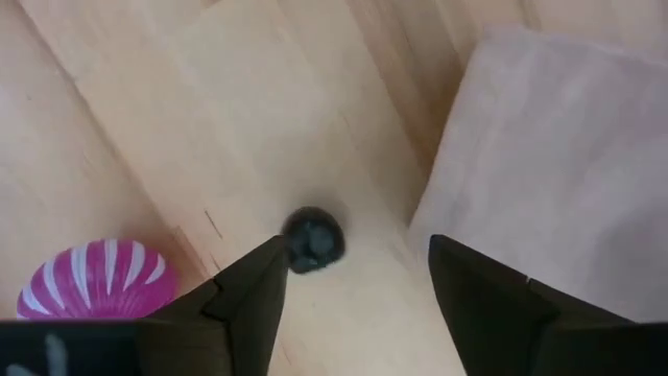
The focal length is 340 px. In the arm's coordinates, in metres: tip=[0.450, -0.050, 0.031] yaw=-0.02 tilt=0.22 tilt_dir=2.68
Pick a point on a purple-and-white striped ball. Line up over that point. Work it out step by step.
Purple-and-white striped ball: pixel (108, 280)
Going straight down, the gripper lands at: (371, 216)
Gap right in the image ≈ -0.095 m
Gap up in the image ≈ -0.020 m
Image right, in the arm's axes = (cos(yaw), sin(yaw)) = (cos(-0.02), sin(-0.02)) = (1.000, -0.020)
Image up, in the arm's axes = (-sin(yaw), cos(yaw)) = (0.020, 1.000)
Move = gap right × image right + gap up × image up = -0.095 × (1.000, -0.020) + (-0.020) × (0.020, 1.000) = (-0.095, -0.018) m
Goal = tip + move = (0.450, -0.050) + (-0.095, -0.018) = (0.355, -0.068) m
Length of the move = √((-0.095)² + (-0.018)²) = 0.097 m
Lined up already (within 0.02 m)? 0.097 ≥ 0.02, so no
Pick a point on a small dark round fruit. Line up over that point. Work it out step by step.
Small dark round fruit: pixel (311, 230)
Going straight down, the gripper lands at: (371, 216)
Gap right in the image ≈ -0.023 m
Gap up in the image ≈ -0.003 m
Image right, in the arm's axes = (cos(yaw), sin(yaw)) = (cos(-0.02), sin(-0.02)) = (1.000, -0.020)
Image up, in the arm's axes = (-sin(yaw), cos(yaw)) = (0.020, 1.000)
Move = gap right × image right + gap up × image up = -0.023 × (1.000, -0.020) + (-0.003) × (0.020, 1.000) = (-0.023, -0.003) m
Goal = tip + move = (0.450, -0.050) + (-0.023, -0.003) = (0.427, -0.053) m
Length of the move = √((-0.023)² + (-0.003)²) = 0.023 m
Lined up already (within 0.02 m)? 0.023 ≥ 0.02, so no
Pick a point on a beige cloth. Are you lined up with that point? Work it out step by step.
Beige cloth: pixel (546, 193)
Going straight down, the gripper lands at: (371, 216)
Gap right in the image ≈ 0.056 m
Gap up in the image ≈ 0.017 m
Image right, in the arm's axes = (cos(yaw), sin(yaw)) = (cos(-0.02), sin(-0.02)) = (1.000, -0.020)
Image up, in the arm's axes = (-sin(yaw), cos(yaw)) = (0.020, 1.000)
Move = gap right × image right + gap up × image up = 0.056 × (1.000, -0.020) + 0.017 × (0.020, 1.000) = (0.056, 0.016) m
Goal = tip + move = (0.450, -0.050) + (0.056, 0.016) = (0.506, -0.034) m
Length of the move = √(0.056² + 0.016²) = 0.058 m
Lined up (within 0.02 m)? 0.058 ≥ 0.02, so no
